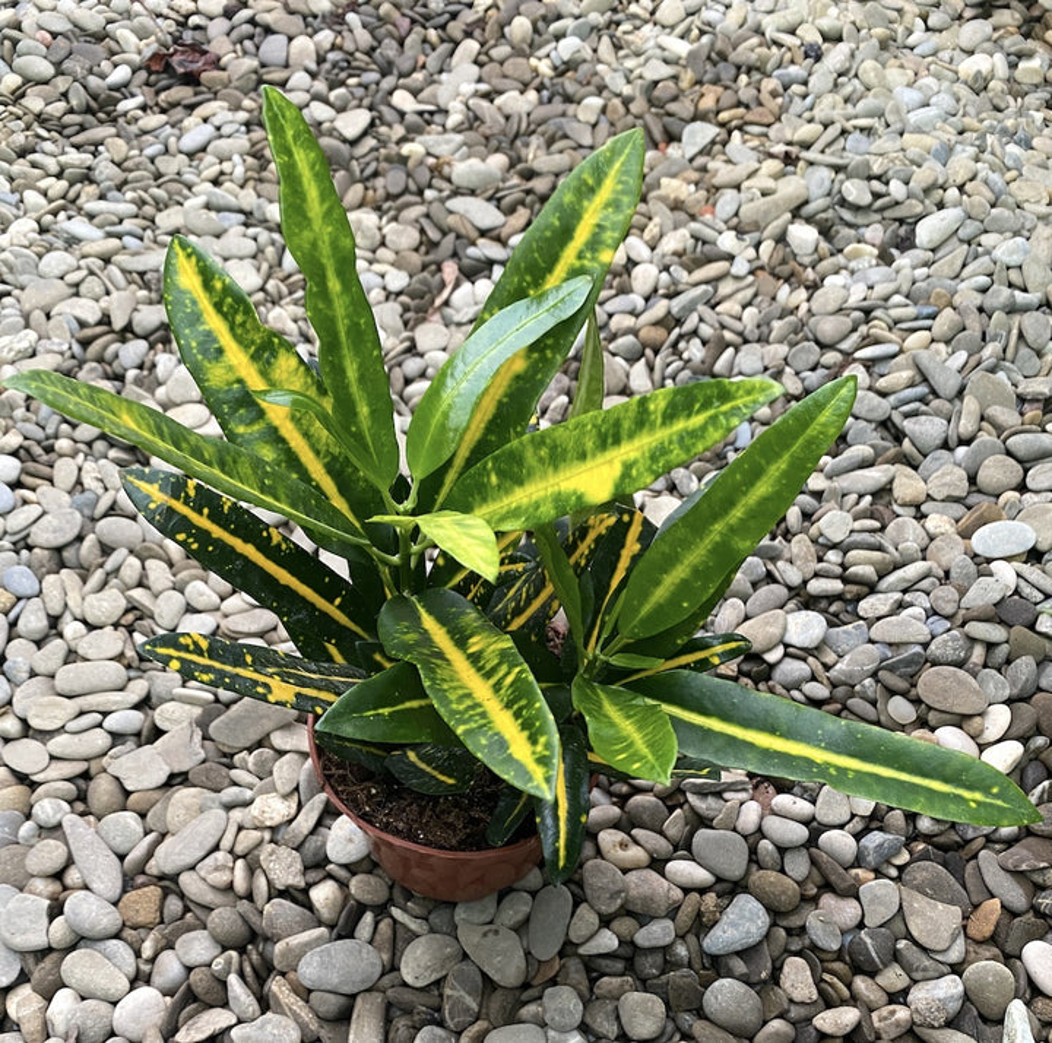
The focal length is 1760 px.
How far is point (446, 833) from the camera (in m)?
0.920
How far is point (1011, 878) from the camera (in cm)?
98.9
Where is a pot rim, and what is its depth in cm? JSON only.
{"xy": [392, 837], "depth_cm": 89.8}
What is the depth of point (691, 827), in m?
1.021
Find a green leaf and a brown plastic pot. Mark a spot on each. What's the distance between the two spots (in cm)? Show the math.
Green leaf: at (832, 750), depth ≈ 76.9 cm
Brown plastic pot: at (436, 861), depth ≈ 91.0 cm
Difference across the image ≈ 19.5 cm
Depth difference = 91.0 - 76.9 = 14.1 cm
Straight-line distance = sqrt(difference across the image^2 + depth difference^2) = sqrt(19.5^2 + 14.1^2) = 24.1 cm
